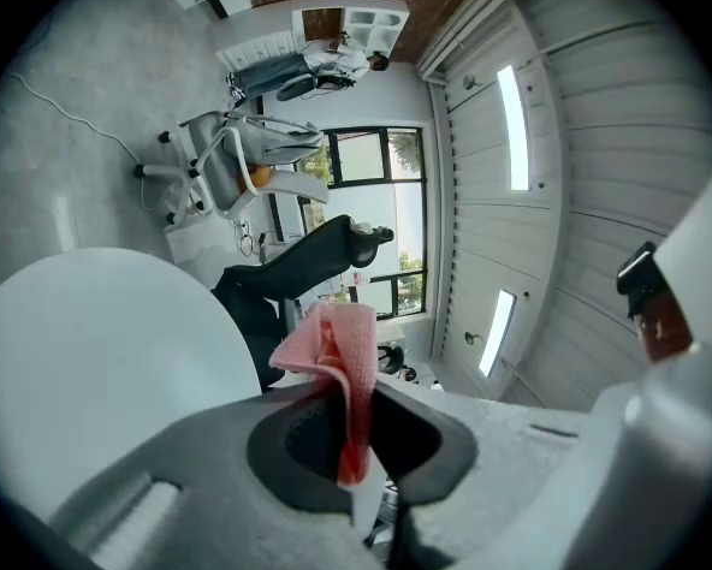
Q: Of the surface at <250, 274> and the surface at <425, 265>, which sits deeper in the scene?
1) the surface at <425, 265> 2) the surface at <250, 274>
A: 1
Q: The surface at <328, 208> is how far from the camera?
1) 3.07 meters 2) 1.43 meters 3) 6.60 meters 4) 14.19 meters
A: 1
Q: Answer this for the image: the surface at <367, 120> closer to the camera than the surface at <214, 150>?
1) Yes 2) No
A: 2
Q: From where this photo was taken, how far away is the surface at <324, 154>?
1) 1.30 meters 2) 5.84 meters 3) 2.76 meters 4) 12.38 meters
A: 3
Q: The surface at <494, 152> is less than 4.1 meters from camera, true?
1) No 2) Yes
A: 2
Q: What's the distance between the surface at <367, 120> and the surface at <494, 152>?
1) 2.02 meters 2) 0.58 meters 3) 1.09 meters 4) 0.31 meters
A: 1
